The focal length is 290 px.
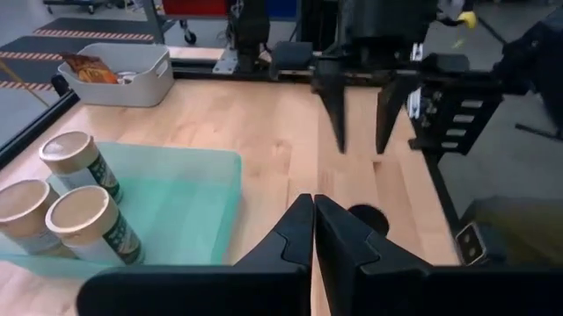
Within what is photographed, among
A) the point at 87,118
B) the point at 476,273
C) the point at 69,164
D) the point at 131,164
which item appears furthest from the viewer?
the point at 87,118

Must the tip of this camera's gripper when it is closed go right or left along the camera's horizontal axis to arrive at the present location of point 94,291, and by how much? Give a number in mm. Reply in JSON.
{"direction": "left", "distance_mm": 34}

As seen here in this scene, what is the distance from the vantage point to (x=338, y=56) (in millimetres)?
266

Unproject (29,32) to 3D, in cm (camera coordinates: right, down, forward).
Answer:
(-269.6, -135.9, 299.7)

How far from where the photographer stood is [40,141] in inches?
20.80

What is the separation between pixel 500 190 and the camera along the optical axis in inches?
59.62

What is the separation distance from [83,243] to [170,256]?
0.11 meters

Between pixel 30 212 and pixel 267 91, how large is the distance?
482mm

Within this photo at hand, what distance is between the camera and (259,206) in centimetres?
42.7

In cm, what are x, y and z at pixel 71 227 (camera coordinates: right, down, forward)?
(-20.3, 6.4, 27.0)

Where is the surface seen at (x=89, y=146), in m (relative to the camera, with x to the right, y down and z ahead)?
(-0.247, -0.019, 0.360)

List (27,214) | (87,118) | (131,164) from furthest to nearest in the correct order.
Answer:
1. (87,118)
2. (131,164)
3. (27,214)

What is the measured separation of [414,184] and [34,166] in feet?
2.10

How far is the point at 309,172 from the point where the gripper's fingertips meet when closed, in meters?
0.37

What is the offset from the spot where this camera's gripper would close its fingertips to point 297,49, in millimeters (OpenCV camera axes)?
(3, -121, 151)

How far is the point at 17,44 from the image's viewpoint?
2.79 metres

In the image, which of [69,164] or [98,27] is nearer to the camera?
[69,164]

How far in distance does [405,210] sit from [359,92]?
330mm

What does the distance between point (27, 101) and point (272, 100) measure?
2.40m

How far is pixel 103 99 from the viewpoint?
1.975 ft

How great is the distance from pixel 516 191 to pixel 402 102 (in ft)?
5.54

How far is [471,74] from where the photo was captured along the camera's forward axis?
0.67m

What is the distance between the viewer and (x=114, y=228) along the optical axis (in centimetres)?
30.3

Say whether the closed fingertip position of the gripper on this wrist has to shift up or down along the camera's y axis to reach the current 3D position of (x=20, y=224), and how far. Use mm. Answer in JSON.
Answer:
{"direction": "down", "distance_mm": 45}

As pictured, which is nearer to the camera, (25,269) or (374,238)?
(374,238)

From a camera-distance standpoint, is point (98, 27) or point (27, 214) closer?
point (27, 214)

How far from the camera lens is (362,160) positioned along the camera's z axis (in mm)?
498
